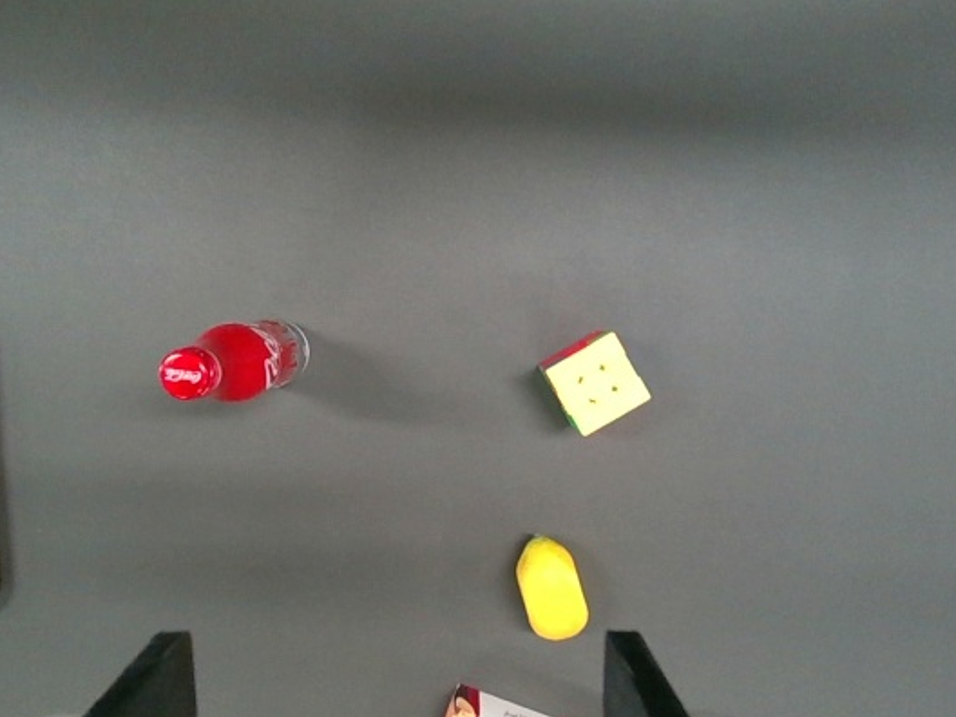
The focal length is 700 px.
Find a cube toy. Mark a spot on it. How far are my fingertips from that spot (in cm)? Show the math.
Where the fingertips would meet: pixel (391, 644), depth ≈ 15.5 cm
Cube toy: pixel (594, 381), depth ≈ 50.3 cm
Forward = object depth − fingertip depth = 50.3 − 15.5 = 34.8 cm
Right of the fingertips ≈ 12.4 cm
Down from the fingertips ≈ -7.0 cm
Distance = √(forward² + right² + down²) = √(34.8² + 12.4² + (-7.0)²) = 37.6 cm
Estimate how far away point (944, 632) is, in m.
0.576
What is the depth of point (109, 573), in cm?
57.9
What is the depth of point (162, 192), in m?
0.536
